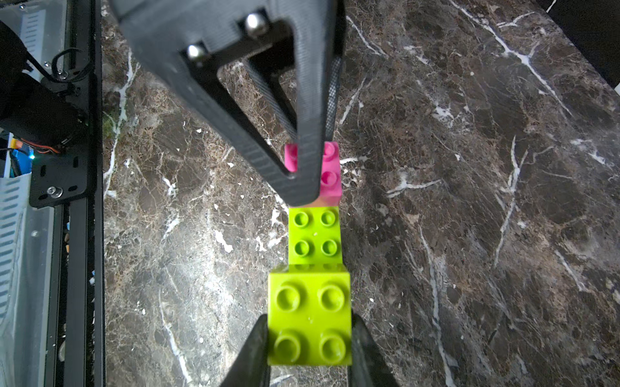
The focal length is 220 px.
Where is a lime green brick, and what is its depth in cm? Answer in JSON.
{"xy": [308, 315], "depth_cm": 7.9}
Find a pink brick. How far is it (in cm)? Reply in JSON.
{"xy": [330, 195], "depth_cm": 12.0}
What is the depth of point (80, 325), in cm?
23.3
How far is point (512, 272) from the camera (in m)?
0.240
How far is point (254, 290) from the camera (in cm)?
24.0
